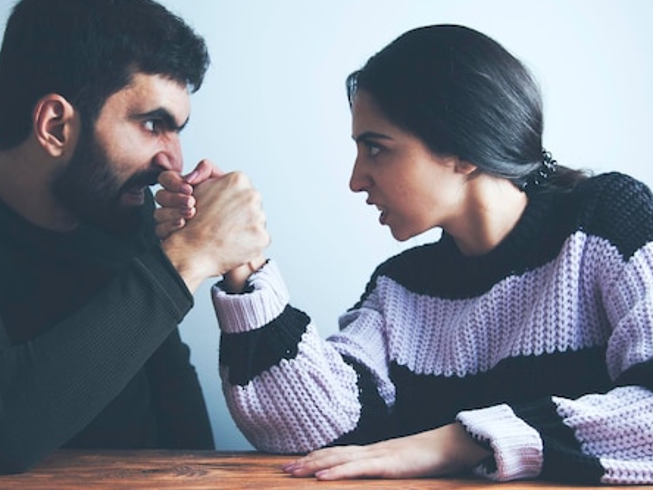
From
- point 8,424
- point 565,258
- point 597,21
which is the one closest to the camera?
point 8,424

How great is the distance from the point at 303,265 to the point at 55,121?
592 millimetres

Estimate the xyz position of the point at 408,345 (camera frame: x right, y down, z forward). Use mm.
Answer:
(134, 165, 1430)

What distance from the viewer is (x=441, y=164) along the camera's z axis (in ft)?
4.35

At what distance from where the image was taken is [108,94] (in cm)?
138

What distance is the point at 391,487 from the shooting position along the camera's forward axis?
105 cm

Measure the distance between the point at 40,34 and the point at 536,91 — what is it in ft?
2.60

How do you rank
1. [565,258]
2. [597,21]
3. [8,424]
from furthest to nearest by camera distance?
[597,21], [565,258], [8,424]

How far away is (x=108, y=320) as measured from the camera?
3.61 ft

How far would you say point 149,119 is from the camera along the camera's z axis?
141 centimetres

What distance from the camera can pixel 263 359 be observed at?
1263 millimetres

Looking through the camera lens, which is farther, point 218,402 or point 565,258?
point 218,402

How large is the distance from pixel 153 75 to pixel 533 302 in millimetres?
701

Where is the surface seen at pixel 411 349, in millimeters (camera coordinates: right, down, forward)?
(139, 172, 1426)

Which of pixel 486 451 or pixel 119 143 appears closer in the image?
pixel 486 451

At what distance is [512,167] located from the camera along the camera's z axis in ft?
4.40

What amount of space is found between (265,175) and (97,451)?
68 centimetres

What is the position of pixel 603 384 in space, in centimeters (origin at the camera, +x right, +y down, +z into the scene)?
(40, 20, 127)

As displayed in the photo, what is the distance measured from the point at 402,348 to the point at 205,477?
449 mm

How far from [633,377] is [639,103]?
765 mm

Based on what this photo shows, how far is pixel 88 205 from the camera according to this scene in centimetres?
141

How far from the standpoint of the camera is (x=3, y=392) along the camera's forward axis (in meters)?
1.05
